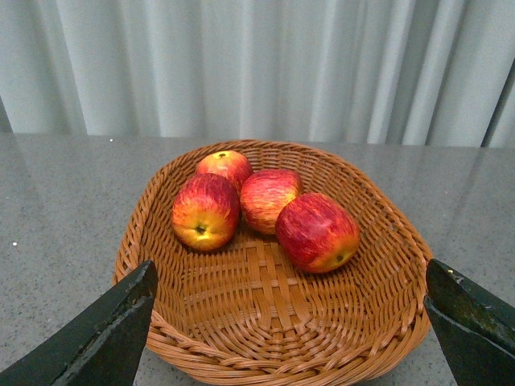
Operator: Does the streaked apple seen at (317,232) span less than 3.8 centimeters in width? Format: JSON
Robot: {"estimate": false}
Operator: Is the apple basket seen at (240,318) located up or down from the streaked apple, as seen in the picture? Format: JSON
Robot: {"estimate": "down"}
